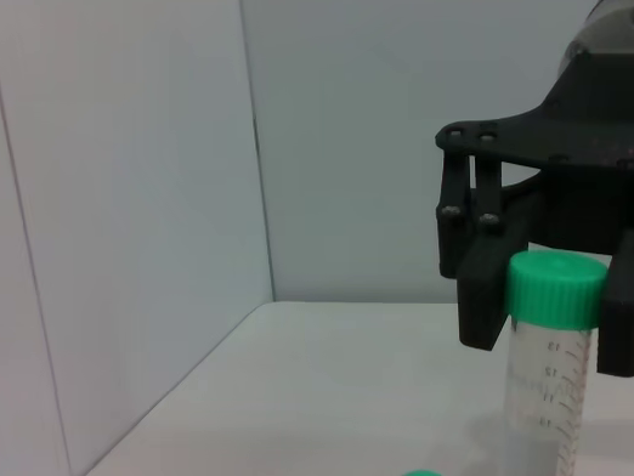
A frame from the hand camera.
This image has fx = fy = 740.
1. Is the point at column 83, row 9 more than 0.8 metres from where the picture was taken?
nope
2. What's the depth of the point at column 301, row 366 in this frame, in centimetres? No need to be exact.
approximately 69 centimetres
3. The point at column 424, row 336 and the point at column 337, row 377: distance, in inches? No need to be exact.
approximately 5 inches
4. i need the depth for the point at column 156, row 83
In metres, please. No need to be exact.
approximately 0.63 metres
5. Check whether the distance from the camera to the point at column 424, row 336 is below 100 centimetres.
yep
